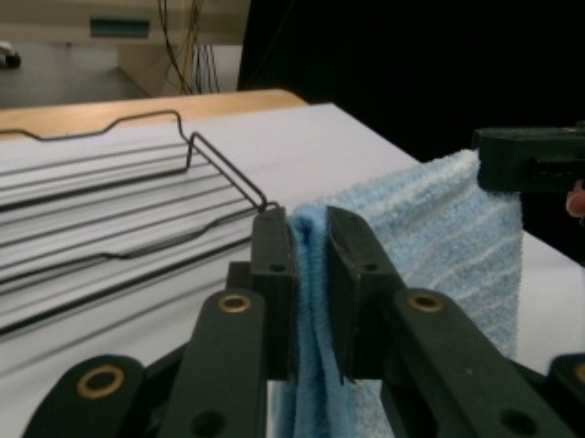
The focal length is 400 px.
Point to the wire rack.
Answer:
(75, 219)

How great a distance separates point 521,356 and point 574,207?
0.168 meters

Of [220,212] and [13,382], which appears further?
[220,212]

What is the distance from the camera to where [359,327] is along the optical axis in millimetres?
75

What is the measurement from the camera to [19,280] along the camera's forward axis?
239 mm

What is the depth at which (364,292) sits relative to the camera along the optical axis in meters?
0.074

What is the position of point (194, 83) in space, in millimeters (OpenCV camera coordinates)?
(-430, -596, 1708)

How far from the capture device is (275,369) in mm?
78

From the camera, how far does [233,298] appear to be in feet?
0.232

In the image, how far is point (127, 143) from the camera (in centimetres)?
39.2

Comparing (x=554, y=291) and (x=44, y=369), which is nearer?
(x=44, y=369)

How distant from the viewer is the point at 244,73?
150.0 centimetres

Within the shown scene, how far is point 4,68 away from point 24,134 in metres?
1.696

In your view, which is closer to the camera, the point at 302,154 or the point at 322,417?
the point at 322,417

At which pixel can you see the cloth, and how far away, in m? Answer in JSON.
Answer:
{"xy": [313, 274], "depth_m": 0.092}

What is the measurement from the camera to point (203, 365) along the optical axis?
5.5 cm

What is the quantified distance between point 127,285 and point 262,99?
0.440 m

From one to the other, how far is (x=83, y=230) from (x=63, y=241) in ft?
0.056

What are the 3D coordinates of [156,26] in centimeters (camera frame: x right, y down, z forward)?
(-50.6, -71.5, 143.1)
